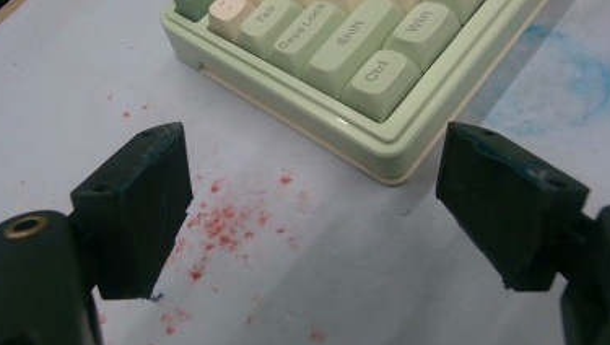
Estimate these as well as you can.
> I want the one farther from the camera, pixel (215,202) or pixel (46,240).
pixel (215,202)
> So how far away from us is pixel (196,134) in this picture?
roughly 16.8 cm
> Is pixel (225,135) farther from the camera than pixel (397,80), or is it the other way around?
pixel (225,135)
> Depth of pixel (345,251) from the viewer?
roughly 12.2 cm
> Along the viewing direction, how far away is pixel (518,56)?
roughly 13.4 cm
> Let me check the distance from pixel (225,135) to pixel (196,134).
roughly 1.7 cm
